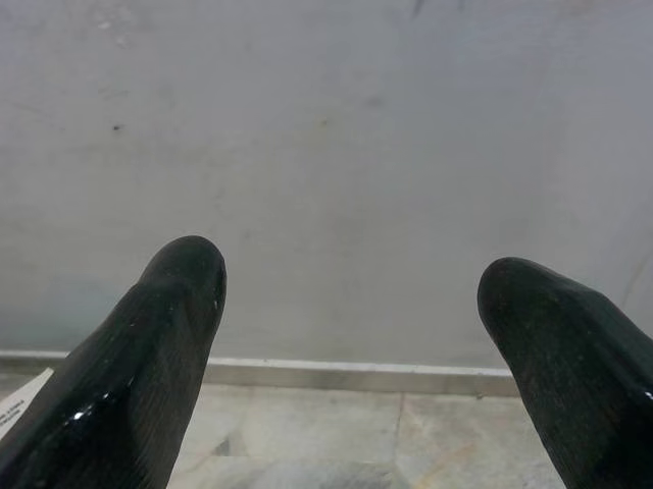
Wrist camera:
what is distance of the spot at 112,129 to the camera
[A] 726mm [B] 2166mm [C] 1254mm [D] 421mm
A
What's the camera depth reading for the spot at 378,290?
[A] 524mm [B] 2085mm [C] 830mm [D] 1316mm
C
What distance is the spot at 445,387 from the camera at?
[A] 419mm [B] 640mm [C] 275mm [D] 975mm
D
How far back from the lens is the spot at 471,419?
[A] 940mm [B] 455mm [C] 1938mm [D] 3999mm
A
